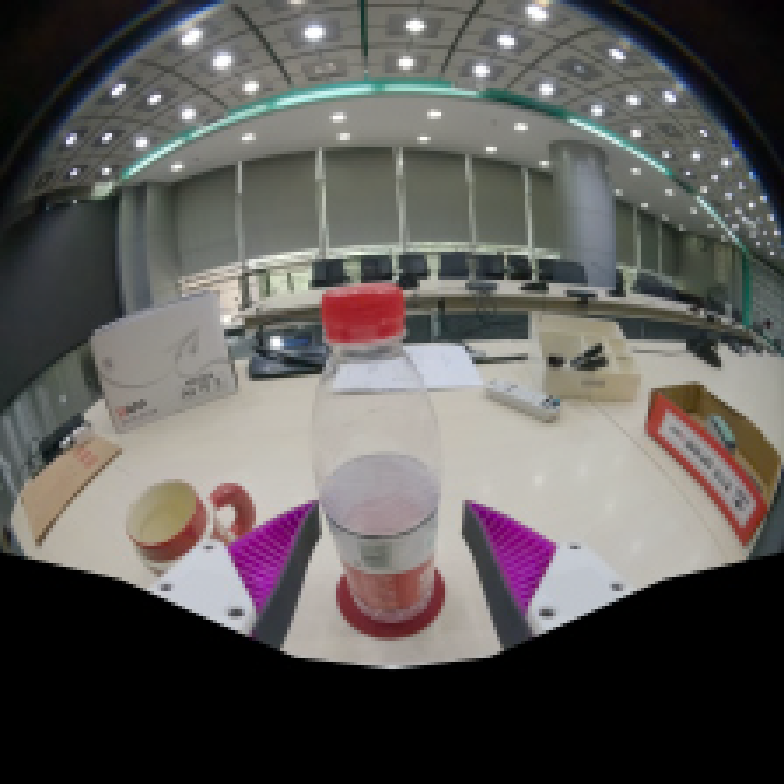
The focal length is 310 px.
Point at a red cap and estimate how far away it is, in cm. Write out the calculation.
Position in the image: (365, 313)
Edges: (323, 313), (404, 313)
Apparent size = 404 − 323 = 81 px
True size ≈ 2.9 cm
Depth = focal length × true size / apparent size = 310 × 2.9 / 81 = 11.1 cm
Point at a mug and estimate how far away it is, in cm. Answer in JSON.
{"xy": [169, 519], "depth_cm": 16.5}
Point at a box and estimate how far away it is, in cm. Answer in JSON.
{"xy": [152, 362], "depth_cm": 45.1}
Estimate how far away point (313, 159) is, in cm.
388.5
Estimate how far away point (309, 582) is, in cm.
22.0
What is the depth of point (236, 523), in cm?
24.5
